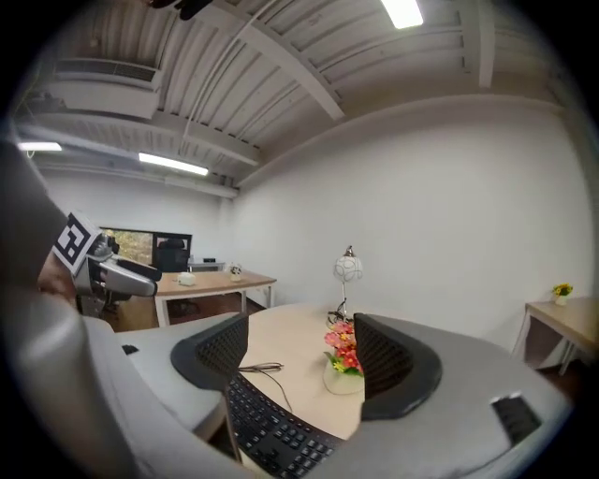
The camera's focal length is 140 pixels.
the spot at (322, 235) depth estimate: 1.59 m.
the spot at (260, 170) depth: 2.43 m.
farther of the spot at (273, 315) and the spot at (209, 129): The spot at (209, 129).
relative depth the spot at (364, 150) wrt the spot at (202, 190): -1.36 m.
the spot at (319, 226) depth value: 1.62 m.
